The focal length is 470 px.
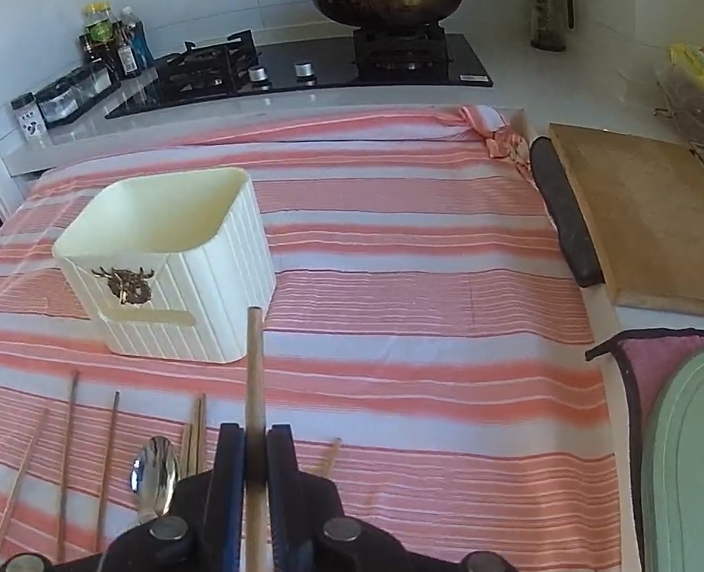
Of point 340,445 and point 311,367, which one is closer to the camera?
point 340,445

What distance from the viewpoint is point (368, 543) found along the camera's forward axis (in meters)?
0.069

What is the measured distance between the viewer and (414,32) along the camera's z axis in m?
0.808

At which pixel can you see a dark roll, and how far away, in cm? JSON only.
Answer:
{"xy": [562, 213], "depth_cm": 45.1}

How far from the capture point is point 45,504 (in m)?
0.283

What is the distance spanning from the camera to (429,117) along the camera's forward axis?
0.647 metres

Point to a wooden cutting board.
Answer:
(660, 221)

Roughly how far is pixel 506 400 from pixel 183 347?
271 millimetres

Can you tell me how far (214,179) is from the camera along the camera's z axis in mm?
409

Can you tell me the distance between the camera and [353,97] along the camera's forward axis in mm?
707

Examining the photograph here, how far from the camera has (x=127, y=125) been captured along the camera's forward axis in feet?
2.498

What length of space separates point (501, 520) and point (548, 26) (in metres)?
1.072

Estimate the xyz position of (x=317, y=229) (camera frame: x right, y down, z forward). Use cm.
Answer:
(-3.8, -6.4, 52.4)

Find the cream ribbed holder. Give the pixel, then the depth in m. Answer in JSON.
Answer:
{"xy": [177, 274], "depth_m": 0.321}

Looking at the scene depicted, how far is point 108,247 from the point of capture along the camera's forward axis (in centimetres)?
41.3

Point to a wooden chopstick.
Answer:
[255, 364]

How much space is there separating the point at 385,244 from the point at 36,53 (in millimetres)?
1007

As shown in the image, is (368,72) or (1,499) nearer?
(1,499)

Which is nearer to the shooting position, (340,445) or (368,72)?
(340,445)

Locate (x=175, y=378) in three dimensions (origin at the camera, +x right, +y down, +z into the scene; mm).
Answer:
(-153, 82, 379)

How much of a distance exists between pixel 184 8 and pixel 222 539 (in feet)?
4.501
